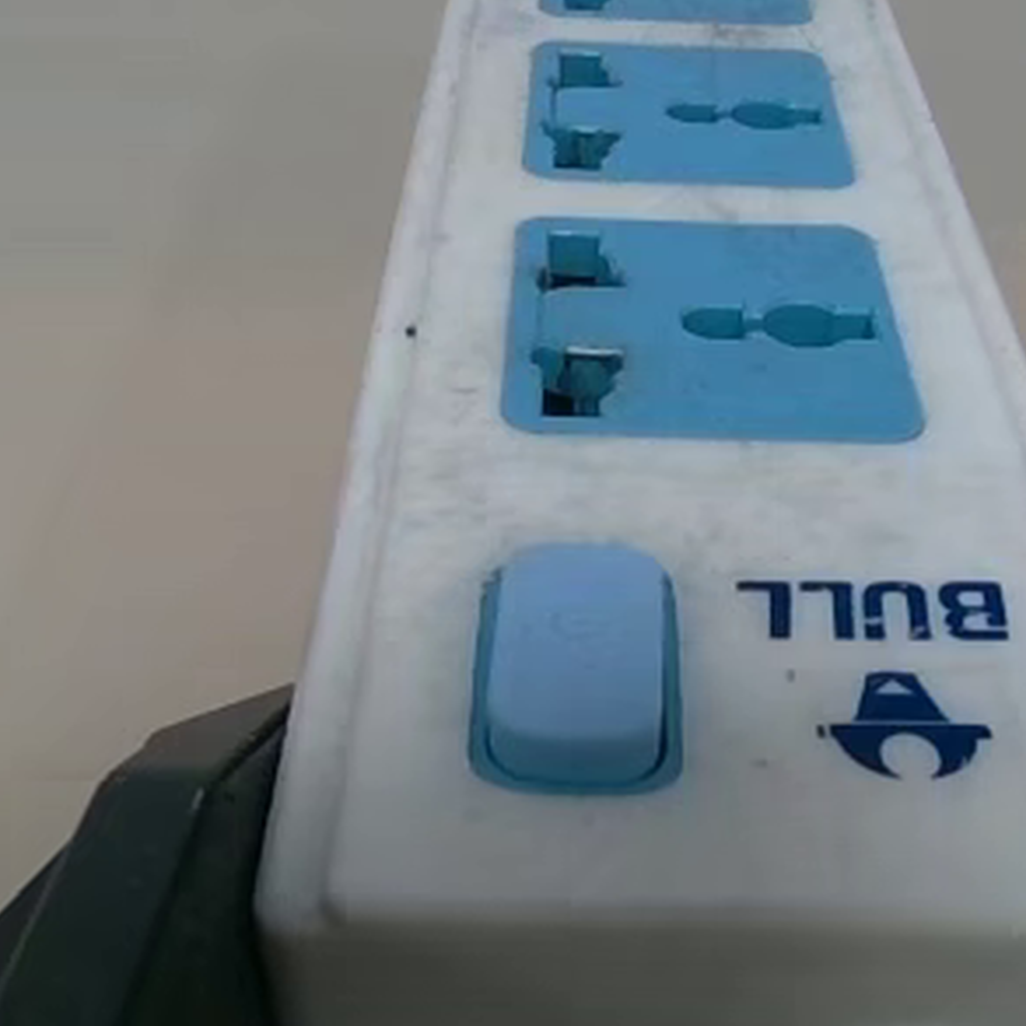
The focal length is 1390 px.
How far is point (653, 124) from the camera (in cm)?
13.6
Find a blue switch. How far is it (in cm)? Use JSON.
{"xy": [565, 670], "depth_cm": 8.1}
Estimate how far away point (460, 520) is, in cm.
9.4
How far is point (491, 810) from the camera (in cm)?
7.7
